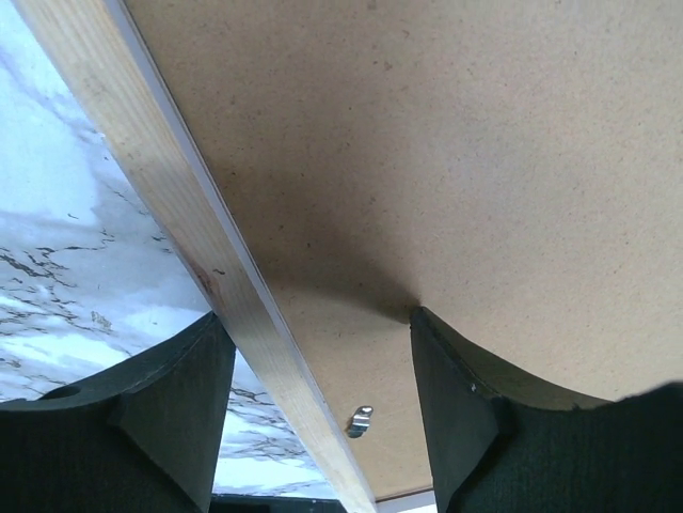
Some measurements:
Depth to the surface at (504, 377), please. Answer in centimeters. A rough figure will do. Don't use digits.
Answer:
eight centimetres
Depth to the surface at (461, 61), please. Answer in centimeters. A rough figure will do. Don't use digits.
Answer:
eleven centimetres
Depth to the surface at (44, 333), please. Answer in centimeters. A rough figure will do. Don't use digits.
Answer:
fifteen centimetres
Depth to the surface at (243, 383), please. Answer in centimeters. A rough figure will do. Don't use digits.
Answer:
eighteen centimetres
Depth to the surface at (434, 421), please. Answer in centimeters. A rough figure will do. Don't use digits.
Answer:
eleven centimetres
Depth to the surface at (323, 98), please. Answer in centimeters. A rough figure will do. Don't use digits.
Answer:
eleven centimetres
